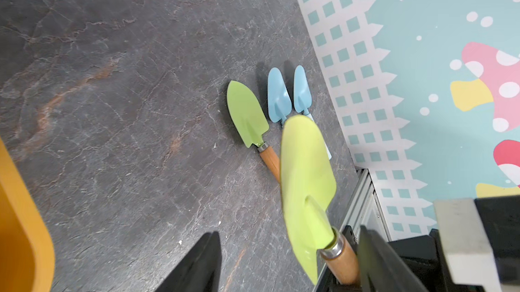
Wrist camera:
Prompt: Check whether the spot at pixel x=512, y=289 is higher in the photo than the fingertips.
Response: No.

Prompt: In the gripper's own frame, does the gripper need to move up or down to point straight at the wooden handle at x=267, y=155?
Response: Move down.

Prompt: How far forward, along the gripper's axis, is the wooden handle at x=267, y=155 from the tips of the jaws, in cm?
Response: That'd be 24.4 centimeters.

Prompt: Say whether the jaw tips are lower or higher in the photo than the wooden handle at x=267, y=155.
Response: The jaw tips are lower in the photo.

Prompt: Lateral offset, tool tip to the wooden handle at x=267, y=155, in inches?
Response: Maybe 1.1 inches left.

